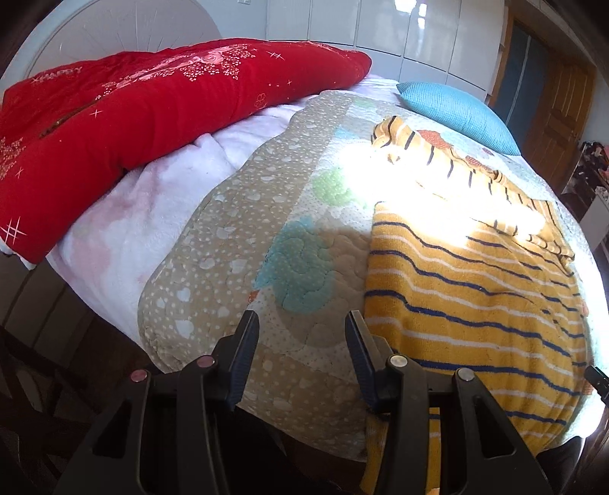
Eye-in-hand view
Query: What is the depth value of the red quilted cover at (152, 114)? No need to be exact.
Result: approx. 9 in
Query: Point to the blue pillow, then give the depth in inches.
Result: (456, 110), 18 in
Query: Find a quilt. Give the pixel, then the depth in inches.
Result: (247, 229), 8 in
Query: How far is the yellow knit sweater at (475, 297) from the point at (154, 203)? No need to be exact.
Result: approx. 14 in
